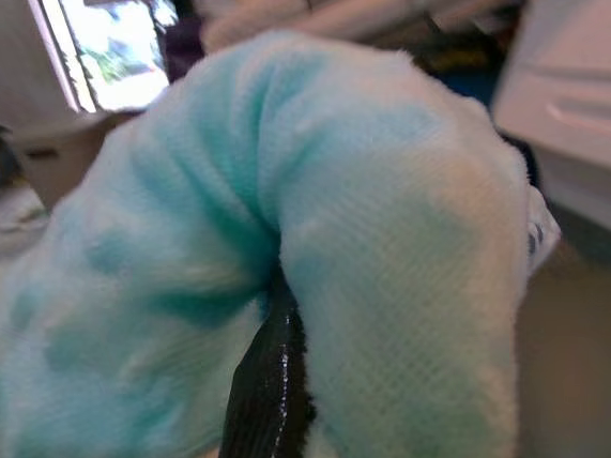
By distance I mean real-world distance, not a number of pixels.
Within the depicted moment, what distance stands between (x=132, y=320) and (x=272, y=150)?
4.2cm

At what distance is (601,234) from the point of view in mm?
570

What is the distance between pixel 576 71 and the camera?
1.770 feet

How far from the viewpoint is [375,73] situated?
0.074 meters

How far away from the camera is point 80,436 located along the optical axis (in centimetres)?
8.0

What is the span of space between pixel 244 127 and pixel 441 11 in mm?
849

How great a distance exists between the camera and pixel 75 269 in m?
0.089

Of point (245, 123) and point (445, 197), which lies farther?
point (245, 123)

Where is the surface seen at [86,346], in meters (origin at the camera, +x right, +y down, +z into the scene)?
(-0.042, 0.022, 0.082)

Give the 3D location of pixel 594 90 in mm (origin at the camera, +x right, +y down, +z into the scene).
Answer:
(334, -160, 510)

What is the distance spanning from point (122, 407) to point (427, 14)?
88.6 cm

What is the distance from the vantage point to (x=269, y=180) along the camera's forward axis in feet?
0.250

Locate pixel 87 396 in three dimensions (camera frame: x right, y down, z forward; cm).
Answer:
(-4.1, 3.1, 8.1)

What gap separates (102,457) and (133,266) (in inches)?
1.40

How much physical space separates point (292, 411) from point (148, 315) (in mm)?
37

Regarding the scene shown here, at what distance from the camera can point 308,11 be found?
2.950 ft

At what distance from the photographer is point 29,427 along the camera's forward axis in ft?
0.271

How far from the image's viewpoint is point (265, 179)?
7.7 centimetres

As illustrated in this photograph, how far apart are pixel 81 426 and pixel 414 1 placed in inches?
34.78

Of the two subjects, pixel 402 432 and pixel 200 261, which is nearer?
pixel 402 432

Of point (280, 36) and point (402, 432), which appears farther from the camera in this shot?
point (280, 36)
